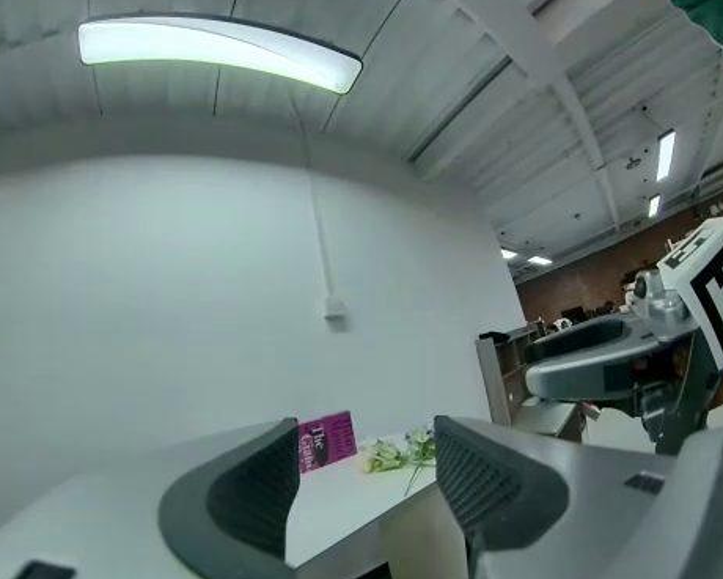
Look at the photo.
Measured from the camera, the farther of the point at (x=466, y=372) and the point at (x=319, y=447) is the point at (x=466, y=372).
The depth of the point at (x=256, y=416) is 0.743 m.
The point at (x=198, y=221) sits 0.881 m from the camera.
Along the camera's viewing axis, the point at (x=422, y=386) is 1.129 m out.
